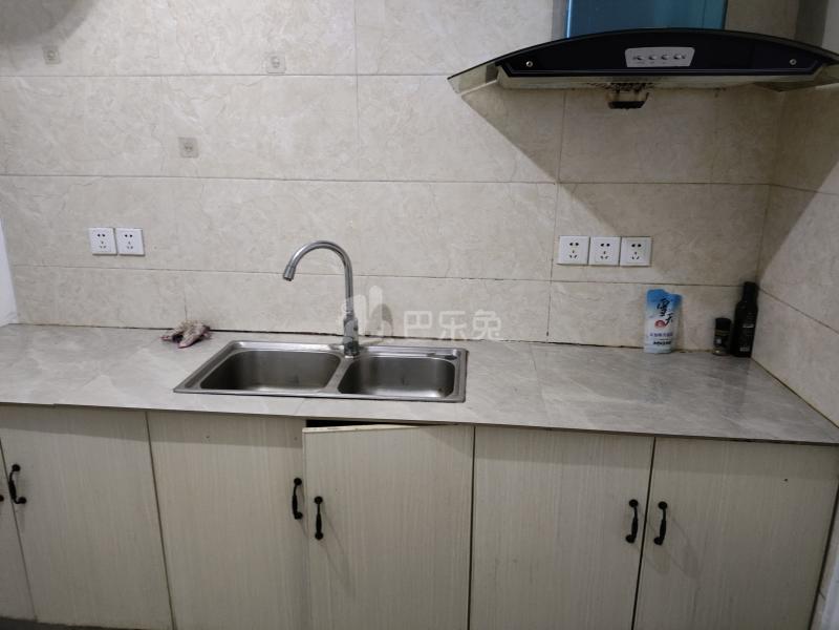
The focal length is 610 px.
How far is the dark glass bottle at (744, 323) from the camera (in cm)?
181.9
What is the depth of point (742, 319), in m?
1.79
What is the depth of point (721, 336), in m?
1.83
